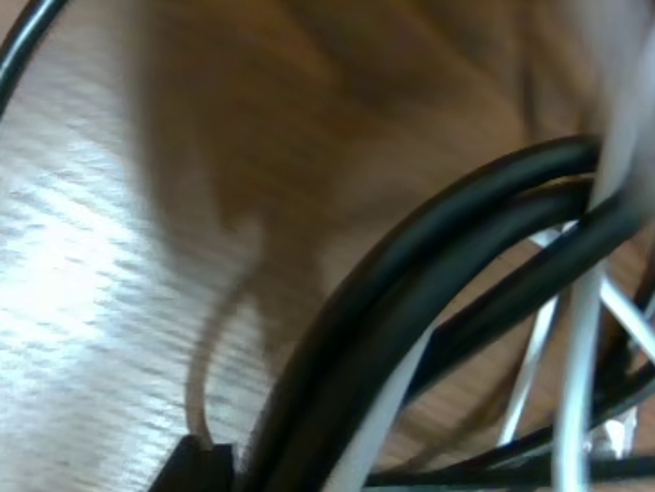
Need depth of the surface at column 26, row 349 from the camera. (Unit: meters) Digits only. 0.121
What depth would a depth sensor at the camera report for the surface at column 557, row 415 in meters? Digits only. 0.150
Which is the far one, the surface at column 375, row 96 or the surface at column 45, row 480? surface at column 45, row 480
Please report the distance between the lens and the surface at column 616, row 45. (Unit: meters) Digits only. 0.118
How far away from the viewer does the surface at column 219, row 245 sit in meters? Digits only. 0.120
